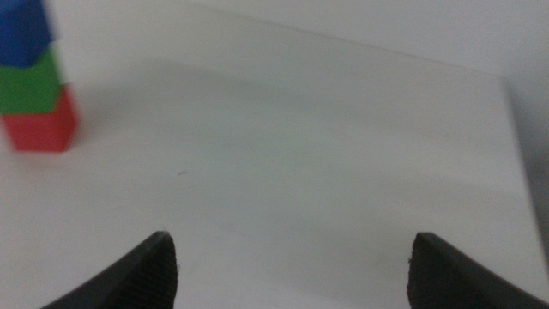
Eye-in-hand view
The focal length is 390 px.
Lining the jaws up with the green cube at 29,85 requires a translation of 22.0 centimetres to the left and 0.9 centimetres up.
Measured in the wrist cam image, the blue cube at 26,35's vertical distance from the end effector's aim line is 5.1 centimetres up.
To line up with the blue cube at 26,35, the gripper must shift left.
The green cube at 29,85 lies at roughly 33.8 centimetres from the camera.
